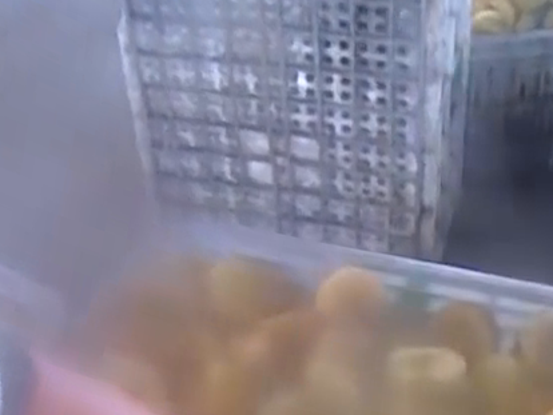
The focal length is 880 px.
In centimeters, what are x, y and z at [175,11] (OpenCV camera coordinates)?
(-11.2, -21.8, 97.8)

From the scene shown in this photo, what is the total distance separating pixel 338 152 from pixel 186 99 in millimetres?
193

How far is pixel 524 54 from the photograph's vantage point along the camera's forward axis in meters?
1.365

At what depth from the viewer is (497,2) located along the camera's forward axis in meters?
1.360

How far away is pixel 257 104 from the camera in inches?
40.07

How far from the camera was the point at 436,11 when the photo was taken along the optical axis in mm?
885

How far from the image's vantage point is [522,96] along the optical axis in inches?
55.47

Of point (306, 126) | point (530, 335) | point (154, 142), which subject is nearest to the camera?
point (530, 335)

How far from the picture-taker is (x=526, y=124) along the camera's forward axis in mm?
1448

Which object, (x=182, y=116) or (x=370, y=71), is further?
(x=182, y=116)

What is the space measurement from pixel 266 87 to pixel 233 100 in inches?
1.84

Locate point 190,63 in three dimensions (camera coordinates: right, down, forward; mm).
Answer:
(-99, -166, 1015)

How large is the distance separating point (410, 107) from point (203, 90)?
0.813 feet

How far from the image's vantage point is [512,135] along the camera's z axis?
1475 mm

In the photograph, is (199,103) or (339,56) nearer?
(339,56)

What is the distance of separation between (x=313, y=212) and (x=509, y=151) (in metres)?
0.552

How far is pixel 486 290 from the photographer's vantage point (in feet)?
2.742

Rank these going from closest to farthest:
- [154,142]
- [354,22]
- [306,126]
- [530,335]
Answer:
[530,335] < [354,22] < [306,126] < [154,142]

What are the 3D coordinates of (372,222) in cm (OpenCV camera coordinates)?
(11.6, 1.8, 106.5)

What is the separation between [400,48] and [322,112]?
0.131 metres

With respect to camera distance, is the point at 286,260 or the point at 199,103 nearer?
the point at 286,260

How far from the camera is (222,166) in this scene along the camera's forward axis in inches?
43.21

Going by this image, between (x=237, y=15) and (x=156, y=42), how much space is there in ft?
0.334
